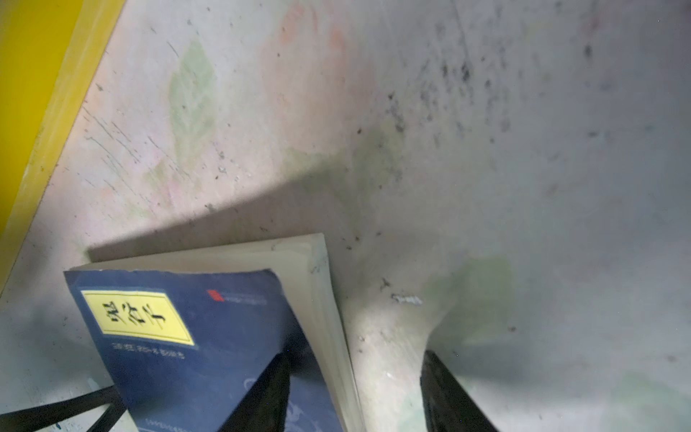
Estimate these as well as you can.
the cover at (x=209, y=344) distance from lens: 4.6 inches
camera range to the surface at (x=551, y=275): 3.0 inches
the surface at (x=112, y=89) or the surface at (x=549, y=193) farther away: The surface at (x=112, y=89)
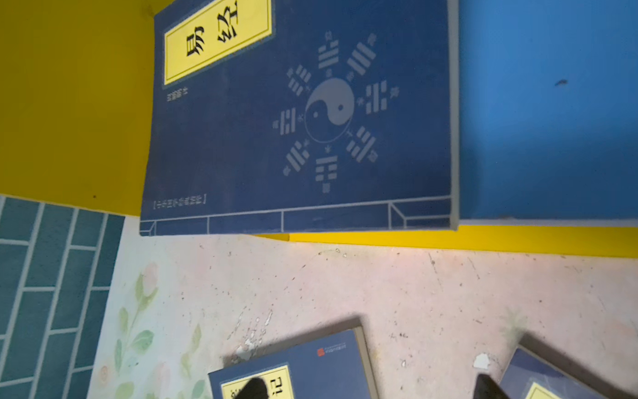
the navy yin-yang book at (x=302, y=93) distance from lens: 5.4 inches
camera range to the yellow base strip at (x=584, y=244): 6.9 inches
the surface at (x=88, y=293) or the surface at (x=456, y=130) farther away: The surface at (x=88, y=293)
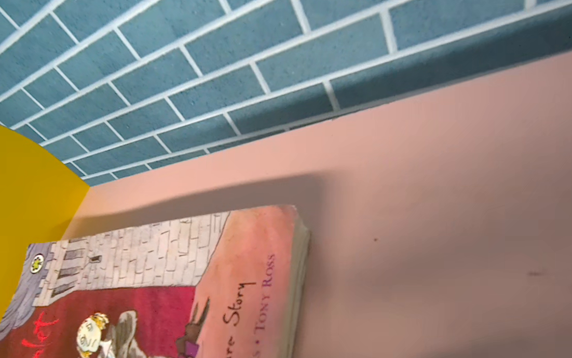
the grey-and-red illustrated book at (x=151, y=352) distance from lens: 5.2 inches
camera range to the surface at (x=50, y=87): 18.3 inches
the surface at (x=113, y=131) or the surface at (x=445, y=52) farther away: The surface at (x=113, y=131)
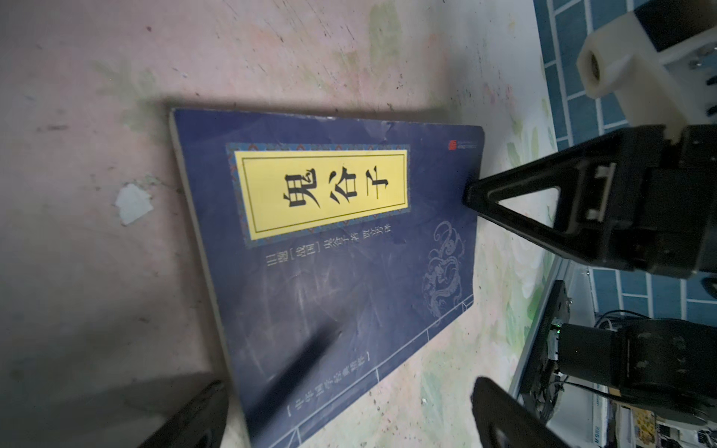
the surface at (x=502, y=153) distance from lens: 10.9 inches
camera range to the book at (x=329, y=252): 4.6 inches
the surface at (x=289, y=43) or the surface at (x=430, y=341) farther away: The surface at (x=430, y=341)
